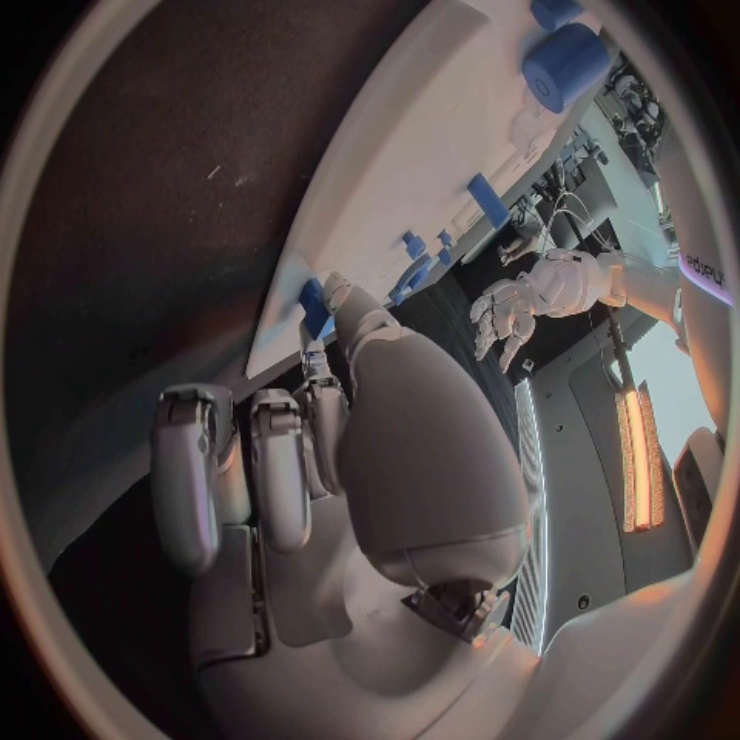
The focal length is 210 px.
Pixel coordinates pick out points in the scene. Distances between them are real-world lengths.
Measured point to point, pixel <306, 253> and pixel <427, 198> are 7.6 cm apart.
The front-to-back separation from pixel <306, 253> back to pixel <287, 282> is 2.1 cm.
A straight line from pixel <239, 293> to pixel <287, 282> would be 2.6 cm long.
Between pixel <427, 198> and pixel <302, 176>, the greater distance from the camera belongs to pixel <427, 198>.
The estimated depth of pixel <316, 210> from the camera is 7.3 cm.
